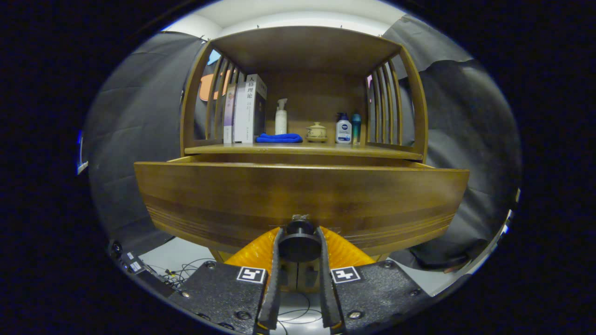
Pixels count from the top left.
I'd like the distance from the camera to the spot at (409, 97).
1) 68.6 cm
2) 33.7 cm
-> 1
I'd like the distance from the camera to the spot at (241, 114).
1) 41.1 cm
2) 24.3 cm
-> 1
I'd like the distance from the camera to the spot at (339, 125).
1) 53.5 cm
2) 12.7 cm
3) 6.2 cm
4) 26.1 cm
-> 1
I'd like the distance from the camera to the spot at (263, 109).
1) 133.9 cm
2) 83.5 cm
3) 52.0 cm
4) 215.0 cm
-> 3
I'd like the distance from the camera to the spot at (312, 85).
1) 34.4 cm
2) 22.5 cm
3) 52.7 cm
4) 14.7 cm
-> 3
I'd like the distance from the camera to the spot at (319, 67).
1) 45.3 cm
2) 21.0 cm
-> 1
